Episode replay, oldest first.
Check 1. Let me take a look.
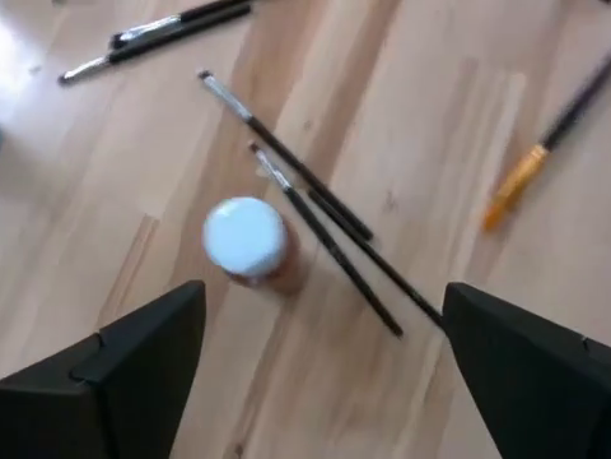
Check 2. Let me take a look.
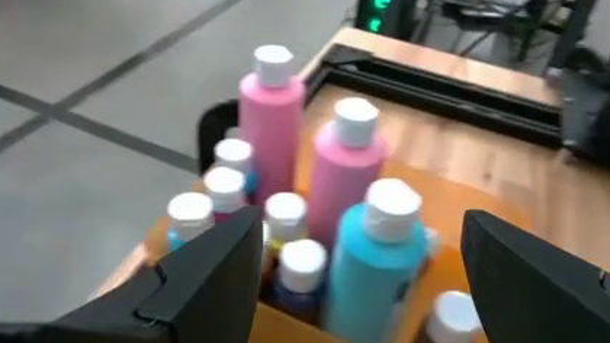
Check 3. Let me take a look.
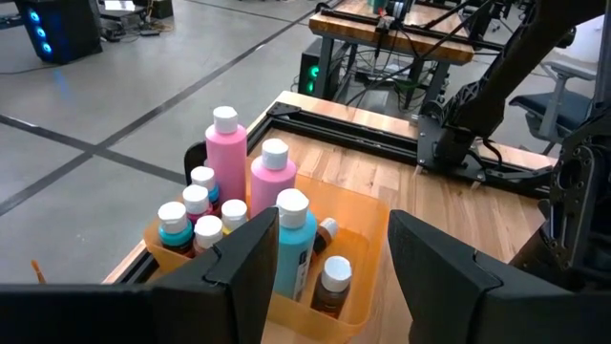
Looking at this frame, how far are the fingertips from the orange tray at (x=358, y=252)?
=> approx 338 millimeters
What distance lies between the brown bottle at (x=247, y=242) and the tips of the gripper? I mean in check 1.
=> The fingertips are 41 millimeters from the brown bottle at (x=247, y=242).
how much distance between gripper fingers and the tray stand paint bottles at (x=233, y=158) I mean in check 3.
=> 285 millimeters in a straight line.
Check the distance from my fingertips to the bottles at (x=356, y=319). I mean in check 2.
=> I'd put it at 183 millimeters.
